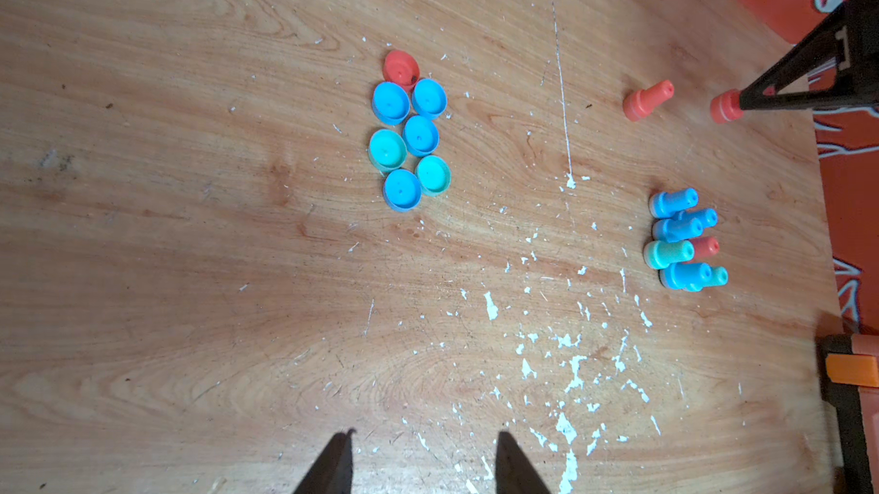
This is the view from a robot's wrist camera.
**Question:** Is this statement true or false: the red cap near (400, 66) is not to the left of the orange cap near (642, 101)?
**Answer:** false

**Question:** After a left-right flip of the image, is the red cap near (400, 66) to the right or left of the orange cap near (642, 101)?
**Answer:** right

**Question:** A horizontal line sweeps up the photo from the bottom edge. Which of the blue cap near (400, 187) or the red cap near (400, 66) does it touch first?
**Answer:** the blue cap

